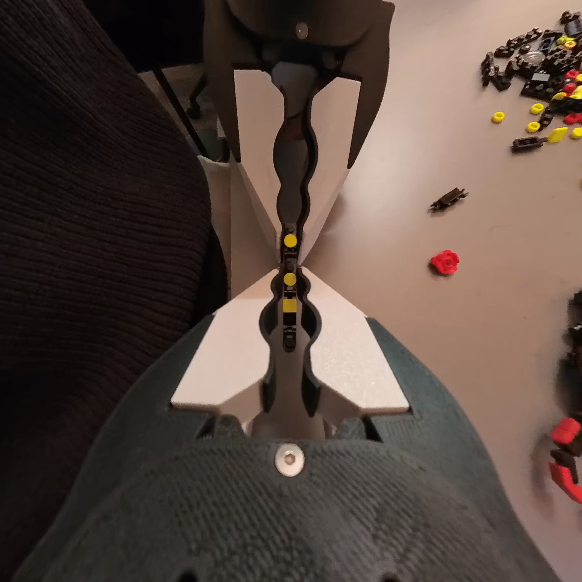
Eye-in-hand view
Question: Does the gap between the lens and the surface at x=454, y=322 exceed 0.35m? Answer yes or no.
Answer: no

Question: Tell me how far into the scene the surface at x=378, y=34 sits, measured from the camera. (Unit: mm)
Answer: Its depth is about 120mm.

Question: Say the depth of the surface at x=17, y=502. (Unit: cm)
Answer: Close to 12.4cm.

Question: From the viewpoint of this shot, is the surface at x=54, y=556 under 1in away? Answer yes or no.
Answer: no

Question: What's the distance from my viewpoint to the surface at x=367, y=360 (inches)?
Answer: About 3.0in.

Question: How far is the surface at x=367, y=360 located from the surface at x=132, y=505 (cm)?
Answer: Close to 6.4cm.

